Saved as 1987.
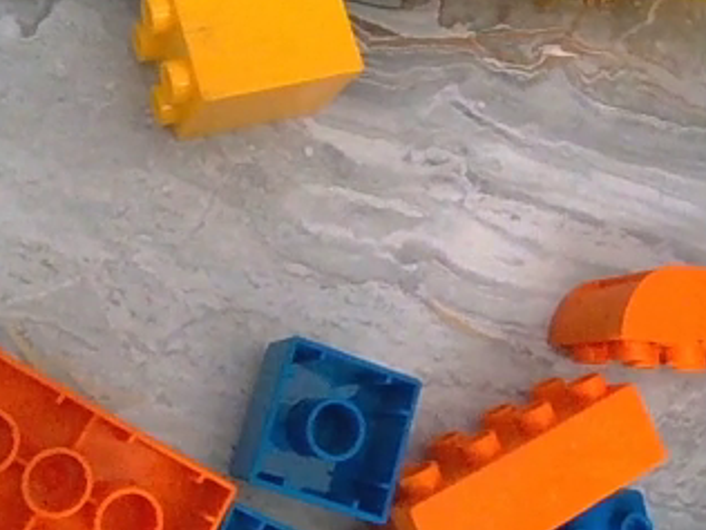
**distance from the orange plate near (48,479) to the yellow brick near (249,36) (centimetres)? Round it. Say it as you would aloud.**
Ten centimetres.

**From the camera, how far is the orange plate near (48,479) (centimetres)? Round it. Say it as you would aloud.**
Seventeen centimetres.

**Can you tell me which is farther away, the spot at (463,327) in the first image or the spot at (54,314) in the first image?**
The spot at (463,327) in the first image.

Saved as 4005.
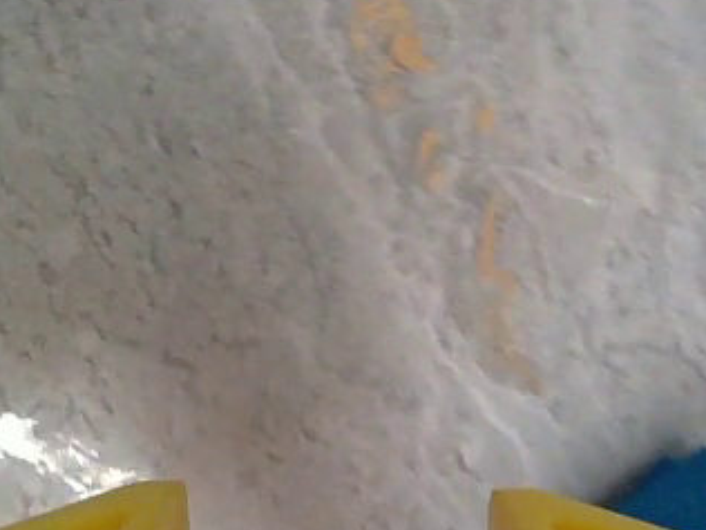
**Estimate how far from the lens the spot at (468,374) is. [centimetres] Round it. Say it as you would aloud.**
Thirteen centimetres.

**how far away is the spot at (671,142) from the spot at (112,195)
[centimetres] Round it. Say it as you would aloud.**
Eight centimetres.

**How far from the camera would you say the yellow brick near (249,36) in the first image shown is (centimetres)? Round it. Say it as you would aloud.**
Nineteen centimetres.

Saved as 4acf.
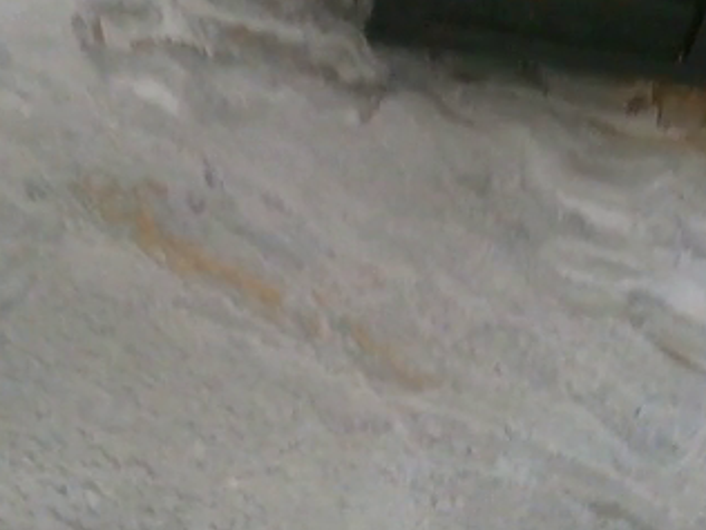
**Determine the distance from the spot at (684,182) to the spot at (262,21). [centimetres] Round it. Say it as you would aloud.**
Sixteen centimetres.

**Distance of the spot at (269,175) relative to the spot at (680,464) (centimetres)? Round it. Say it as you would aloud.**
Sixteen centimetres.

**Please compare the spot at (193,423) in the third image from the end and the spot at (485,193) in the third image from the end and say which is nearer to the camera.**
The spot at (193,423) in the third image from the end.

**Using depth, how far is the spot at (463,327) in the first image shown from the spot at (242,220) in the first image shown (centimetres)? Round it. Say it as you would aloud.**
Six centimetres.

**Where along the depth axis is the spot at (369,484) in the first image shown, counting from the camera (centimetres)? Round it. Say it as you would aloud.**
Nineteen centimetres.

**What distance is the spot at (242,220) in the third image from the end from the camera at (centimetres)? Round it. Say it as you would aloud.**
Twenty-one centimetres.

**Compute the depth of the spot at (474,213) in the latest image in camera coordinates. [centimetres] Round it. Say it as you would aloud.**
Twenty-nine centimetres.

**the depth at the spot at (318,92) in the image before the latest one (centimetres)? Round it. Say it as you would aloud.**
Eleven centimetres.

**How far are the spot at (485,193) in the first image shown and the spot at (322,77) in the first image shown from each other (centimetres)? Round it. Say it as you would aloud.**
Seven centimetres.

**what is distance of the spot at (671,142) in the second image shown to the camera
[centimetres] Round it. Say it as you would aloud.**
Thirteen centimetres.

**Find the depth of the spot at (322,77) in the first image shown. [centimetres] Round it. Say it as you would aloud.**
Nineteen centimetres.

